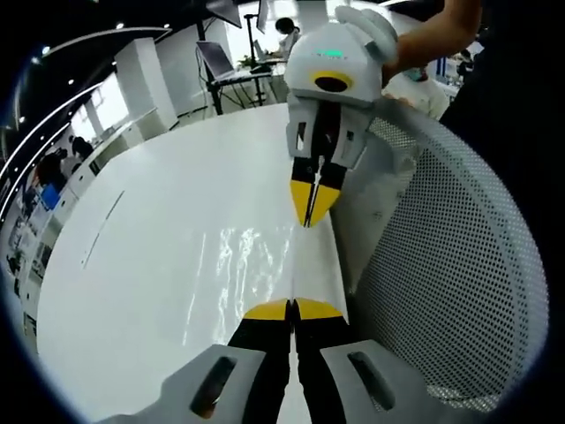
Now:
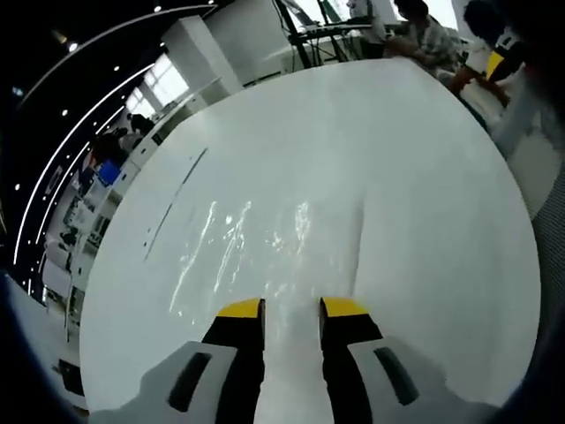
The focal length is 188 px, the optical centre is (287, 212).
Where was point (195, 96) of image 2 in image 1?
[132, 126]
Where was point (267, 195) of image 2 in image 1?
[147, 230]
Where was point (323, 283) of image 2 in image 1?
[161, 278]
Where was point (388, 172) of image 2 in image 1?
[209, 213]
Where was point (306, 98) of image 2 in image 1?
[192, 152]
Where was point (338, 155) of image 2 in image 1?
[187, 203]
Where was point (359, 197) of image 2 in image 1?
[187, 230]
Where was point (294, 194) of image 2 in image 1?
[158, 229]
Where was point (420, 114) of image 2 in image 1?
[260, 162]
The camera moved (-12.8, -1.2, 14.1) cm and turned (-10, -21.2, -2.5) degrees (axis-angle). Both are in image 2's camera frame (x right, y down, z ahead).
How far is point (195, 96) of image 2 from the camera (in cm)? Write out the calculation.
Match in image 1: (132, 126)
Lens distortion: too large to triangulate
Depth by eye ≈ 246.2 cm
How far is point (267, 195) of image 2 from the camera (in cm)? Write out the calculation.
Match in image 1: (147, 230)
Lens distortion: too large to triangulate
Depth by eye ≈ 23.3 cm
